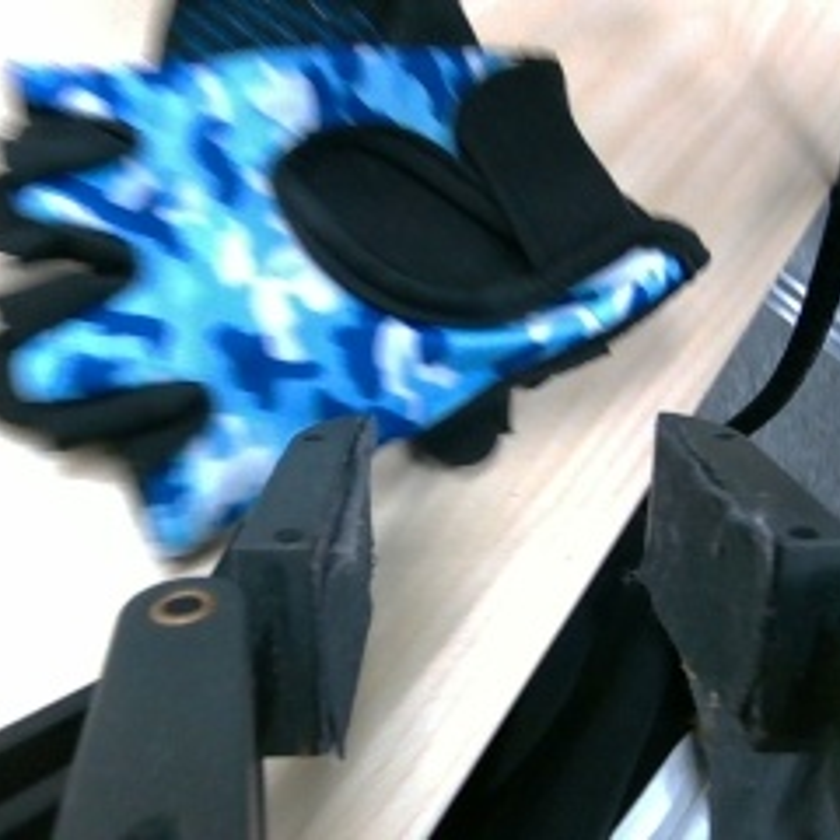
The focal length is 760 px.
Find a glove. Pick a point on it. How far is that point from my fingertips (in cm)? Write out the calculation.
Where the fingertips would meet: at (520, 470), depth ≈ 11.4 cm
Glove: at (358, 239), depth ≈ 13.8 cm
Ahead = object depth − fingertip depth = 13.8 − 11.4 = 2.4 cm
Right of the fingertips ≈ -2.7 cm
Down from the fingertips ≈ -4.0 cm
Straight-line distance = √(ahead² + right² + down²) = √(2.4² + (-2.7)² + (-4.0)²) = 5.4 cm
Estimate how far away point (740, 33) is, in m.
0.255
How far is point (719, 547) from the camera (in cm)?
8.0
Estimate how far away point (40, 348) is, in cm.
11.9
